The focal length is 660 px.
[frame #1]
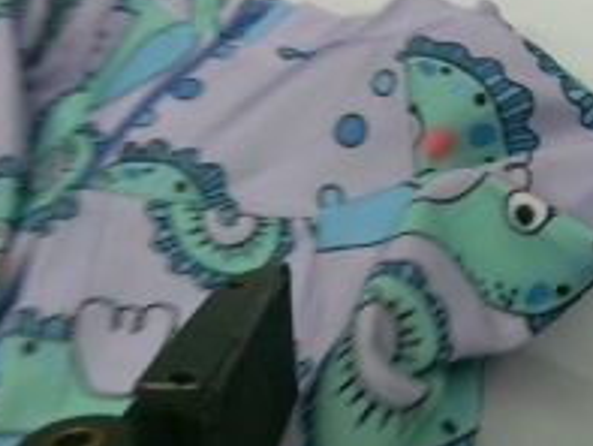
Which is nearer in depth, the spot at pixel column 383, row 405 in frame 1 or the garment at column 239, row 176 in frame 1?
Looks like the spot at pixel column 383, row 405 in frame 1.
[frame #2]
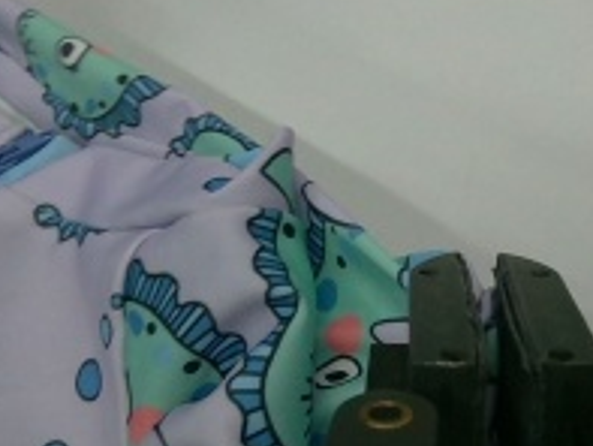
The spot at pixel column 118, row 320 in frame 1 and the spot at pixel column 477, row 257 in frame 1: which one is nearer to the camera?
The spot at pixel column 477, row 257 in frame 1, by the look of it.
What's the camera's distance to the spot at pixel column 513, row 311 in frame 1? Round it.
12 centimetres from the camera.
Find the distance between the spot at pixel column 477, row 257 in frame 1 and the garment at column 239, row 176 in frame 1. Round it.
~7 centimetres
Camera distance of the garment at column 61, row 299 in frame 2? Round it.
It's about 13 centimetres away.
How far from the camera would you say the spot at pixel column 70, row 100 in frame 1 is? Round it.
Approximately 20 centimetres.
